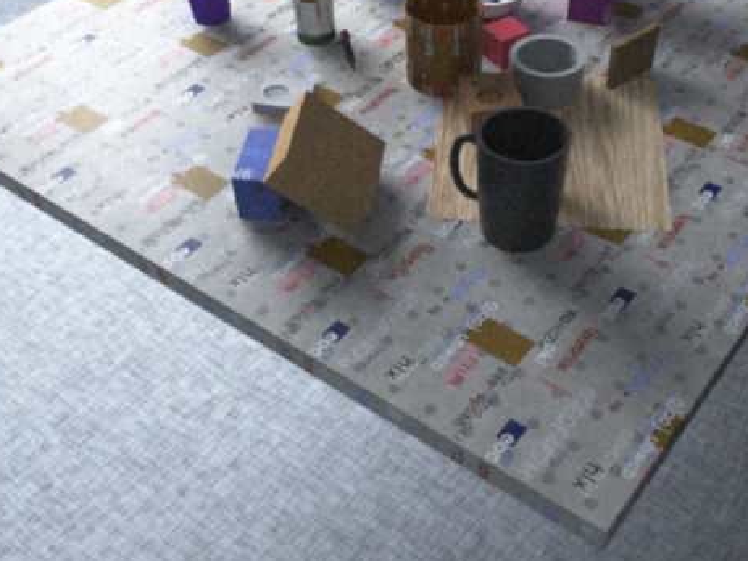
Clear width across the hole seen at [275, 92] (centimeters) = 3.0
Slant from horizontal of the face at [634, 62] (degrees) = 90
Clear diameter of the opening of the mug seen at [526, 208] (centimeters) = 8.4
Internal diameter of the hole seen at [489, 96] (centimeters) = 3.1
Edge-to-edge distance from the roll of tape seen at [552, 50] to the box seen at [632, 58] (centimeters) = 3.0
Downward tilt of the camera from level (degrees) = 46
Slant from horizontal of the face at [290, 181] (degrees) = 90
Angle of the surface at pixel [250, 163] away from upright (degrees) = 90
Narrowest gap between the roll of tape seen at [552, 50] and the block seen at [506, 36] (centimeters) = 1.6
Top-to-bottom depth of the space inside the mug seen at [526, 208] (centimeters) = 12.1
